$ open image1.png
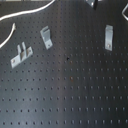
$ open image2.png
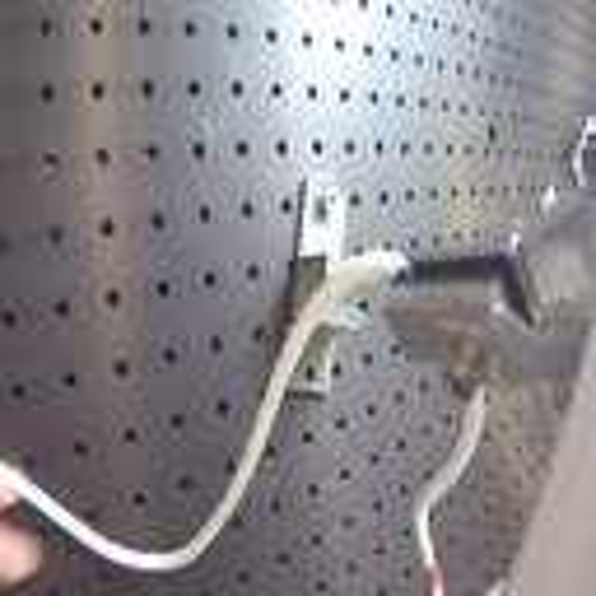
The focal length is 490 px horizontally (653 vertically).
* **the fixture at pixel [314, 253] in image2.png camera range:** 26.8 centimeters
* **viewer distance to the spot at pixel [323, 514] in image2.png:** 27.7 centimeters
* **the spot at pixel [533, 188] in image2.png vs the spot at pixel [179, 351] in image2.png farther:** The spot at pixel [533, 188] in image2.png
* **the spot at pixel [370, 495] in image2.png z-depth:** 29.8 centimeters
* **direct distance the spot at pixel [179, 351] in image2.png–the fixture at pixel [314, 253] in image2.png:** 8.5 centimeters
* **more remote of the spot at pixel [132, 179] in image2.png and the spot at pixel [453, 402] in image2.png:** The spot at pixel [453, 402] in image2.png
